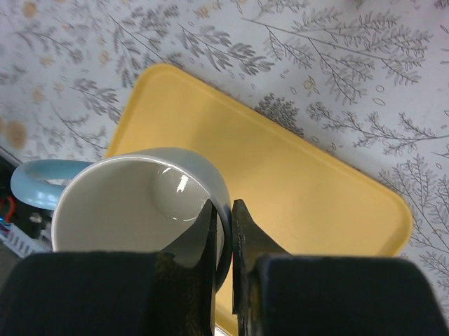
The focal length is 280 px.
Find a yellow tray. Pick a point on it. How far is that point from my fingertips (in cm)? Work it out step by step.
Where the fingertips would meet: at (225, 205), depth ~ 14.9 cm
Yellow tray: at (318, 206), depth ~ 26.5 cm
Forward = object depth - fingertip depth = 26.5 - 14.9 = 11.6 cm
Right of the fingertips ~ 8.9 cm
Down from the fingertips ~ 1.6 cm
Total distance = sqrt(forward**2 + right**2 + down**2) = sqrt(11.6**2 + 8.9**2 + 1.6**2) = 14.7 cm
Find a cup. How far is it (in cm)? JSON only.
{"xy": [133, 202], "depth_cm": 18.6}
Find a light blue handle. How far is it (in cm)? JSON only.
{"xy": [30, 189], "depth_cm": 12.7}
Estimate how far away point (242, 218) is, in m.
0.110
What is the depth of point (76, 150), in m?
0.346
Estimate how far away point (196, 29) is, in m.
0.282
